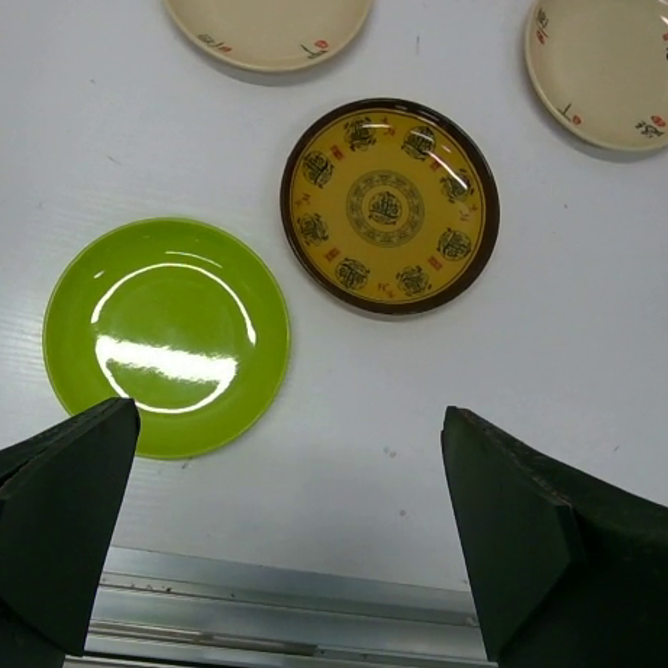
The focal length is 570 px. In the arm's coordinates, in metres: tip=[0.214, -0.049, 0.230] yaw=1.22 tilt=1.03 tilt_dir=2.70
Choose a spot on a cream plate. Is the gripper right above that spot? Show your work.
Cream plate: pixel (622, 68)
Where the gripper would land: (251, 426)
Error right in the picture ≈ 0.276 m
Error up in the picture ≈ 0.275 m
Picture right, in the arm's axes = (cos(yaw), sin(yaw)) = (cos(1.22), sin(1.22)) = (0.344, 0.939)
Picture up, in the arm's axes = (-sin(yaw), cos(yaw)) = (-0.939, 0.344)
Move = error right * picture right + error up * picture up = 0.276 * (0.344, 0.939) + 0.275 * (-0.939, 0.344) = (-0.163, 0.354) m
Target = tip + move = (0.214, -0.049) + (-0.163, 0.354) = (0.051, 0.305) m
Length of the move = sqrt((-0.163)^2 + 0.354^2) = 0.390 m
Lined up (within 0.02 m)? 0.390 >= 0.02, so no
